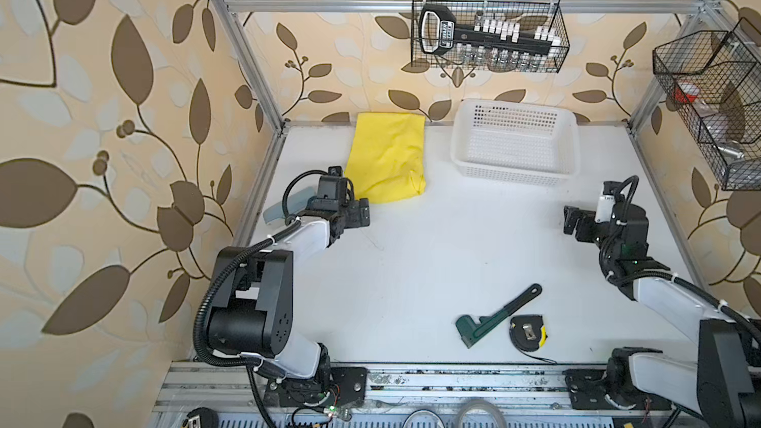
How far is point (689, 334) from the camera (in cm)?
51.2
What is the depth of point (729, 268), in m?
0.881
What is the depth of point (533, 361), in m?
0.792
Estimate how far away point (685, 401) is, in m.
0.520
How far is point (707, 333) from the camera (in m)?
0.448
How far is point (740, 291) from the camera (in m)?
0.846
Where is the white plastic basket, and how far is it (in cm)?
(504, 140), 118.7 cm
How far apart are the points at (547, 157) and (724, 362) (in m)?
0.758
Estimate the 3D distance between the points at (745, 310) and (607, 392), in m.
0.390
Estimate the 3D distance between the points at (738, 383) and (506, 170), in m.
0.643
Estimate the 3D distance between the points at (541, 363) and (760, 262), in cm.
51.7
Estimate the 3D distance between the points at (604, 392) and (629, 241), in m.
0.315
